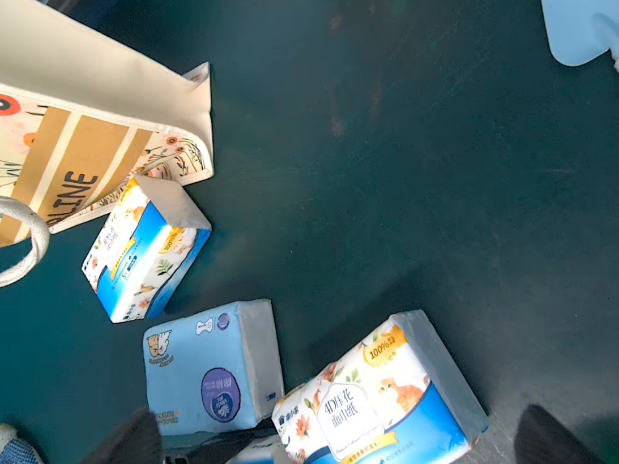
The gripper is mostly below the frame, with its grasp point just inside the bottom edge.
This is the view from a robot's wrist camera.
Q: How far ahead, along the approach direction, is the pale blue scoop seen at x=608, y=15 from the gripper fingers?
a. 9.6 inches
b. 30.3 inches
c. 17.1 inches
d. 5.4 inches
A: a
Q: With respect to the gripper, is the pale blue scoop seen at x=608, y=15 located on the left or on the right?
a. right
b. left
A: a
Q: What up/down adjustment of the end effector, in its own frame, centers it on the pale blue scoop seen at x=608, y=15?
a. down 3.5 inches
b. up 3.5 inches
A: b
